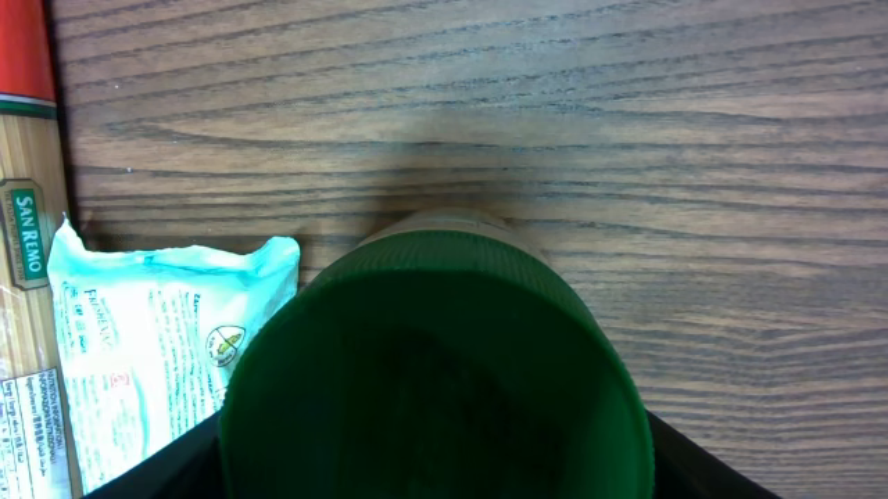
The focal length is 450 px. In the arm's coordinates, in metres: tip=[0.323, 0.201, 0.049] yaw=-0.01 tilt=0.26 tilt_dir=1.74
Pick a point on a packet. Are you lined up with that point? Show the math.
Packet: at (164, 311)
Where the gripper would land: (448, 323)
Error right in the image ≈ -0.081 m
Error up in the image ≈ 0.010 m
Image right, in the arm's axes = (cos(yaw), sin(yaw)) = (cos(-0.01), sin(-0.01)) = (1.000, -0.010)
Image up, in the arm's axes = (-sin(yaw), cos(yaw)) = (0.010, 1.000)
Move = error right × image right + error up × image up = -0.081 × (1.000, -0.010) + 0.010 × (0.010, 1.000) = (-0.081, 0.011) m
Goal = tip + move = (0.323, 0.201) + (-0.081, 0.011) = (0.242, 0.212) m
Length of the move = √((-0.081)² + 0.011²) = 0.082 m
Lined up (within 0.02 m)? 0.082 ≥ 0.02, so no
